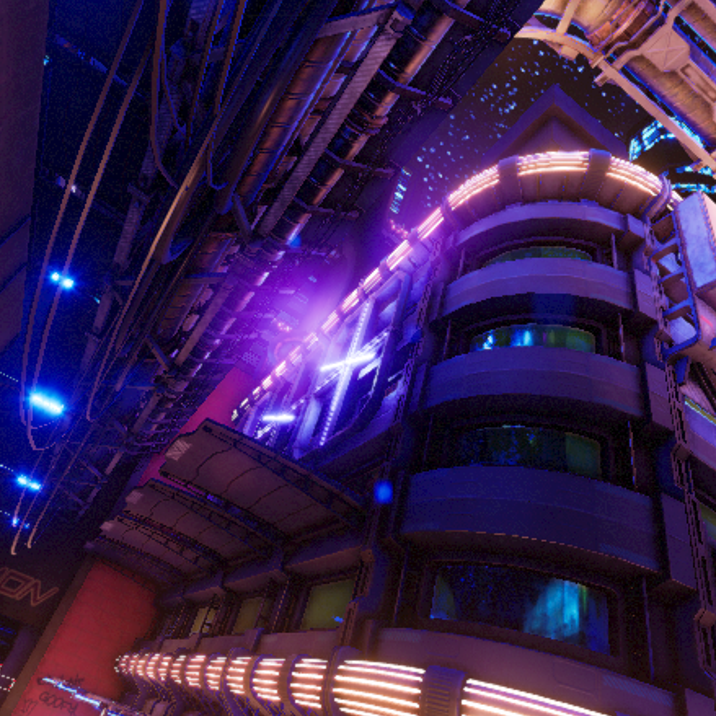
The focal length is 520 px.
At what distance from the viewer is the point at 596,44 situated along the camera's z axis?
14141mm

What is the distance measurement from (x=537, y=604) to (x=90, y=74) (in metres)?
14.9

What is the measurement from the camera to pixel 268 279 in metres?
15.6

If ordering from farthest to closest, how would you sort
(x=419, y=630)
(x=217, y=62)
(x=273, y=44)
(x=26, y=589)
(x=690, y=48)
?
1. (x=26, y=589)
2. (x=690, y=48)
3. (x=419, y=630)
4. (x=217, y=62)
5. (x=273, y=44)

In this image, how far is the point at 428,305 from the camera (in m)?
14.6

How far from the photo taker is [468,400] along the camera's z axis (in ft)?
37.5

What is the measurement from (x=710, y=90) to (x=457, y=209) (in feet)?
22.9

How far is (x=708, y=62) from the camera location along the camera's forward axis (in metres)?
14.1

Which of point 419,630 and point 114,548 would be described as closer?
point 419,630

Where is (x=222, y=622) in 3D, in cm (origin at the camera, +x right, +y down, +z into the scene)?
(-451, 873, 1724)

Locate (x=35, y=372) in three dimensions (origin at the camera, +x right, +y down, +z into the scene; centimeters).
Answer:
(-214, 10, 335)

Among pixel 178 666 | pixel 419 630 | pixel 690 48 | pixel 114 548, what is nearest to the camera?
pixel 419 630

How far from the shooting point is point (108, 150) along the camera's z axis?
2223 mm

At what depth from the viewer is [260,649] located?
42.4 feet

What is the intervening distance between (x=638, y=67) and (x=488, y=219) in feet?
17.7

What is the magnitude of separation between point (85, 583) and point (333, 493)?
1914 cm

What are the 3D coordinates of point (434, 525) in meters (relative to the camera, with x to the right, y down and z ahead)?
(1.40, 3.11, 9.84)

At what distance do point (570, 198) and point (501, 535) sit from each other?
10.5 metres

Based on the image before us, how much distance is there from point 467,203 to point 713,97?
6652 mm

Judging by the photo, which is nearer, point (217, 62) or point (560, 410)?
point (217, 62)

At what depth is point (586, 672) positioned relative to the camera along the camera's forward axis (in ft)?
25.2

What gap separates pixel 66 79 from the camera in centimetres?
1251

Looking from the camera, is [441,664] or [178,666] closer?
[441,664]
